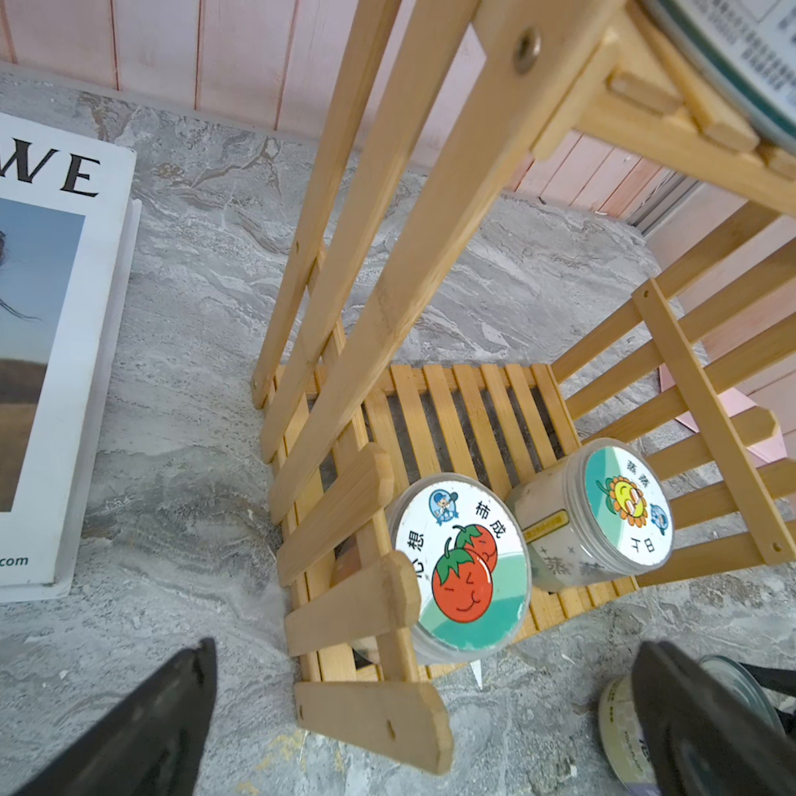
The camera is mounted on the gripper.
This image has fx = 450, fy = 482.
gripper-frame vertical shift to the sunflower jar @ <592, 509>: down: 0.09 metres
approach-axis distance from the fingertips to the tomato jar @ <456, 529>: 0.11 metres
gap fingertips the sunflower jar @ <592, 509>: 0.20 metres
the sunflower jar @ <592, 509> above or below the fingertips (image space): above
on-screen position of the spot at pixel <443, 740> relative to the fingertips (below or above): below
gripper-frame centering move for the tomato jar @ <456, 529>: right: 0.02 metres, down: 0.06 metres
